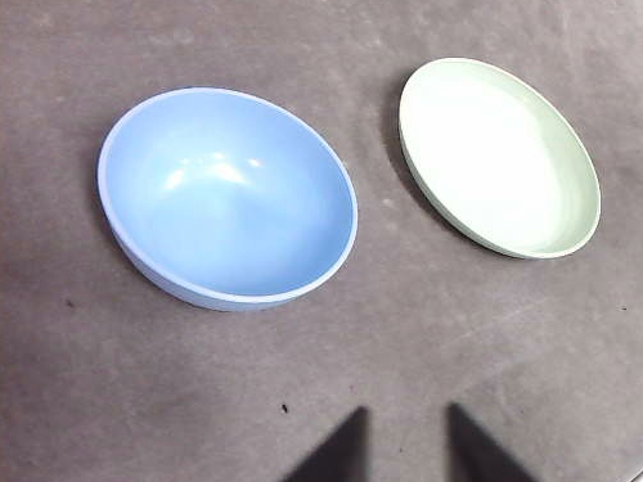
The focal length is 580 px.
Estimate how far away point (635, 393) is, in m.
0.467
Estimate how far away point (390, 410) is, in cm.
36.0
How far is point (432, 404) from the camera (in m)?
0.377
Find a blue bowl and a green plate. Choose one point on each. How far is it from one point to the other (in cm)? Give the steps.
Blue bowl: pixel (229, 203), depth ≈ 35.8 cm
Green plate: pixel (495, 158), depth ≈ 51.3 cm
Gap across the image ≈ 19.5 cm
Depth gap = 51.3 − 35.8 = 15.5 cm
Straight-line distance = √(gap across the image² + depth gap²) = √(19.5² + 15.5²) = 24.9 cm
